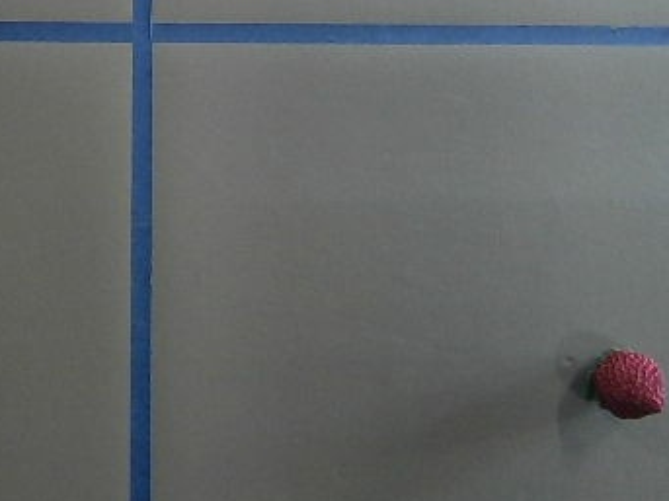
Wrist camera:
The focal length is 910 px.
How far is the strawberry from where the picture was taken? Give it in meters.
0.412
How wide do my fingers need to spread to hold the strawberry? Give it in meters.
0.031
